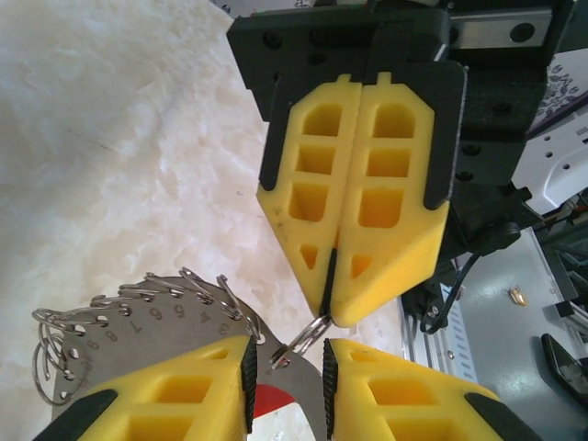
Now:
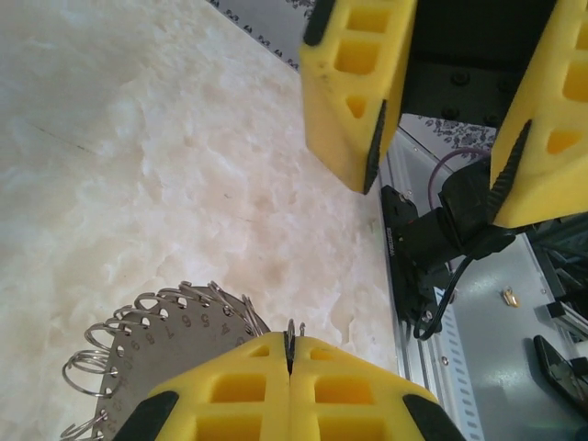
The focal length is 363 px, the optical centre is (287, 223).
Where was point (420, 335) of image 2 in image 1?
[426, 330]
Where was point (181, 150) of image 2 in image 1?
[196, 149]
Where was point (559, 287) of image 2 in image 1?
[571, 289]
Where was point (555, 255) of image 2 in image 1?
[567, 258]
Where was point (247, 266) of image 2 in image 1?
[259, 260]
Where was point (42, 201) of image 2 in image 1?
[70, 196]
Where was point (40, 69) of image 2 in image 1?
[66, 74]
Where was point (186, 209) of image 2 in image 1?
[200, 204]
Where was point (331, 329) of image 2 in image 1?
hidden
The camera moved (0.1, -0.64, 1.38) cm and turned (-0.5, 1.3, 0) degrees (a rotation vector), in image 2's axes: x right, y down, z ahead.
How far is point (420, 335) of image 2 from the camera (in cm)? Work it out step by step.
Same point in image 1: (426, 330)
Lens distortion: small
Corrected for the turn = (426, 330) rotated by (0.5, -1.3, 0) degrees = (416, 326)
Shift in y = 326 - 335 = -9 px, too small to triangulate
Depth by eye: about 38.1 cm
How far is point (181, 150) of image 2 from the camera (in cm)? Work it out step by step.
Same point in image 1: (196, 149)
Lens distortion: small
Corrected for the turn = (196, 149) rotated by (0.5, -1.3, 0) degrees = (187, 145)
Shift in x = 187 - 181 = 6 px, too small to triangulate
Depth by eye: about 30.4 cm
